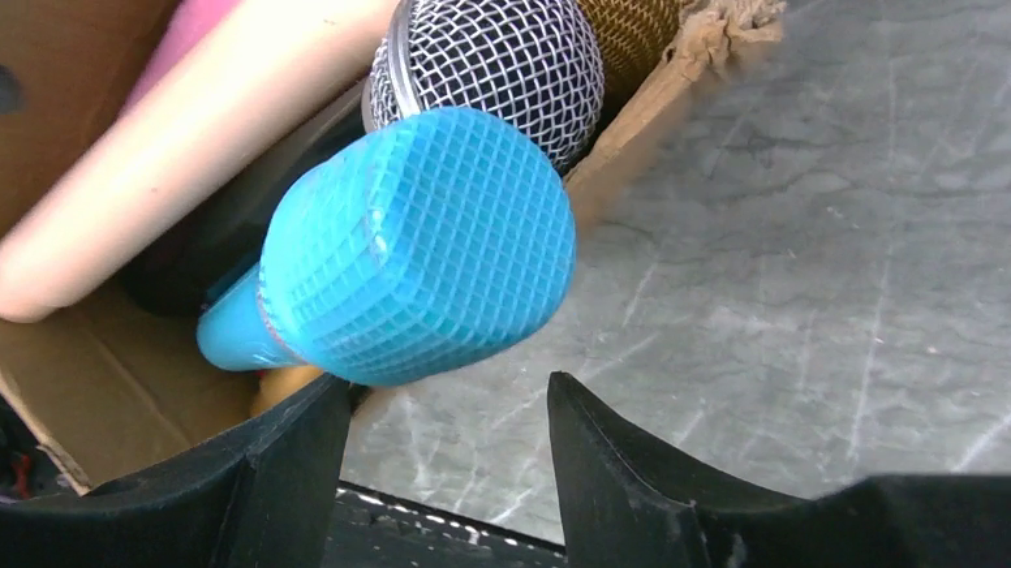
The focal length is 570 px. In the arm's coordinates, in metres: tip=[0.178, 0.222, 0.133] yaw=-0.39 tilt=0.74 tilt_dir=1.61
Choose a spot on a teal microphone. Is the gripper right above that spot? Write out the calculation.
Teal microphone: pixel (426, 249)
Going straight down, the gripper lands at: (554, 299)
Gap right in the image ≈ 0.016 m (as if seen from straight overhead; perspective puts the point's pixel left of the landing spot)
Gap up in the image ≈ 0.039 m
Image right, in the arm's axes = (cos(yaw), sin(yaw)) = (cos(-0.39), sin(-0.39)) = (0.925, -0.380)
Image up, in the arm's axes = (-sin(yaw), cos(yaw)) = (0.380, 0.925)
Move = gap right × image right + gap up × image up = 0.016 × (0.925, -0.380) + 0.039 × (0.380, 0.925) = (0.030, 0.030) m
Goal = tip + move = (0.178, 0.222) + (0.030, 0.030) = (0.208, 0.252) m
Length of the move = √(0.030² + 0.030²) = 0.042 m
Lined up (within 0.02 m)? 0.042 ≥ 0.02, so no
